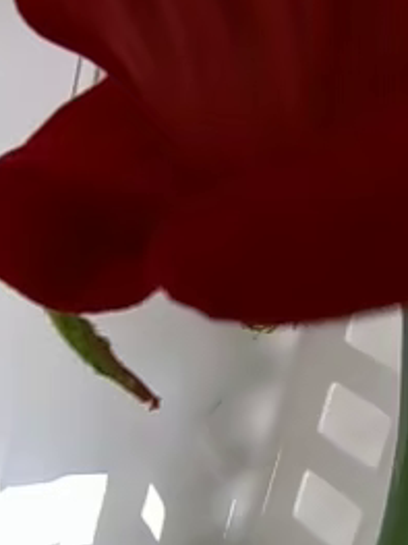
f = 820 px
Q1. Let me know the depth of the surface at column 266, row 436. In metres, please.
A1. ~0.213 m

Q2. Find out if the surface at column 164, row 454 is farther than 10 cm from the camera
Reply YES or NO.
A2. YES

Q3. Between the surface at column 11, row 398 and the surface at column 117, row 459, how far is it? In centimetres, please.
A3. ~3.3 cm

